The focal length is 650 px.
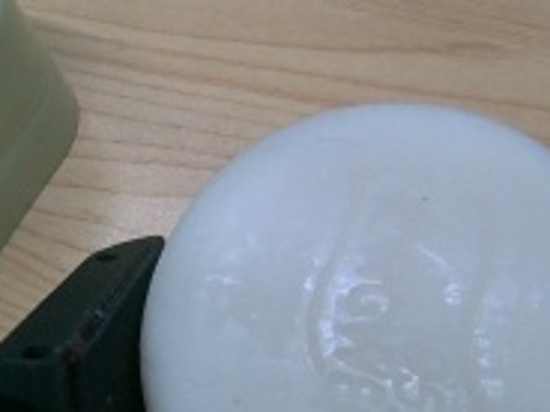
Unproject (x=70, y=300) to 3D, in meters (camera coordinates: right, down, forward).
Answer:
(-0.024, 0.011, 0.077)

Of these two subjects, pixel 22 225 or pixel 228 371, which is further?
pixel 22 225

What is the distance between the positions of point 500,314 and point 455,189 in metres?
0.016

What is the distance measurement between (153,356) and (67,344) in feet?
0.035

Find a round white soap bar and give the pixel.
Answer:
(405,347)

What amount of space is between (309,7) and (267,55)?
0.017 metres

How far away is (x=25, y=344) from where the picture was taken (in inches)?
2.68

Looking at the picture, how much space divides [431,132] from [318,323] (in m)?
0.029

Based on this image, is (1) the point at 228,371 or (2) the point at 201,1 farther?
(2) the point at 201,1

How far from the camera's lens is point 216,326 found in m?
0.071

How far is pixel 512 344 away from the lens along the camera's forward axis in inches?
2.59

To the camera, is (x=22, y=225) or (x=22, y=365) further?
(x=22, y=225)

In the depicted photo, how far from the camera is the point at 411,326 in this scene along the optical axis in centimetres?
6.8

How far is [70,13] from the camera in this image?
15.7 centimetres

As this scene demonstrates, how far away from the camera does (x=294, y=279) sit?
0.072 metres

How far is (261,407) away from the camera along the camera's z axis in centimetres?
6.7

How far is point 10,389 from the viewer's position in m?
0.066

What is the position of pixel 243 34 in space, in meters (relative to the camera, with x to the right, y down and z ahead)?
(-0.006, -0.038, 0.150)
